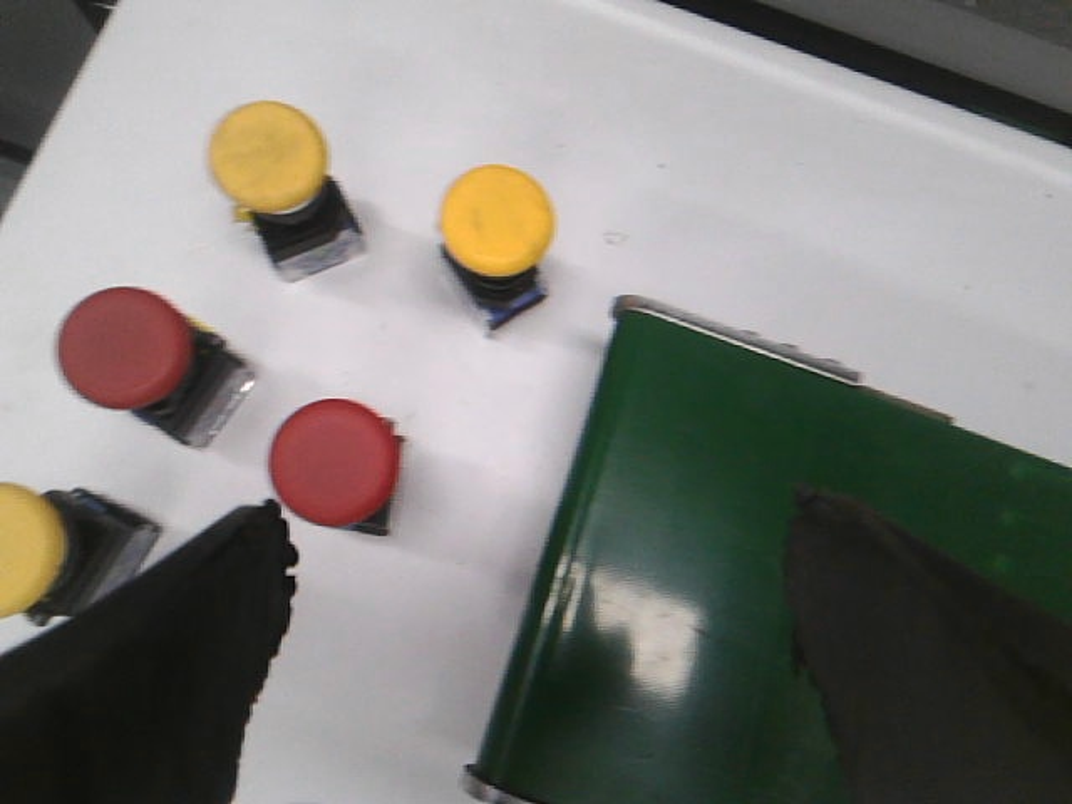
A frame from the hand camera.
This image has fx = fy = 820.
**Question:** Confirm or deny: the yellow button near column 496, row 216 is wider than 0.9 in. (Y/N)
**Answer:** Y.

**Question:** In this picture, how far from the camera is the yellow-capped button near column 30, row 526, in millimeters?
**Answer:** The camera is 233 mm from the yellow-capped button near column 30, row 526.

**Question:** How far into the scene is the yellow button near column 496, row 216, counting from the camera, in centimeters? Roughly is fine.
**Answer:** It's roughly 26 cm from the lens.

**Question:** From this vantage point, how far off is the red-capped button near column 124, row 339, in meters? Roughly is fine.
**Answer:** 0.25 m, roughly.

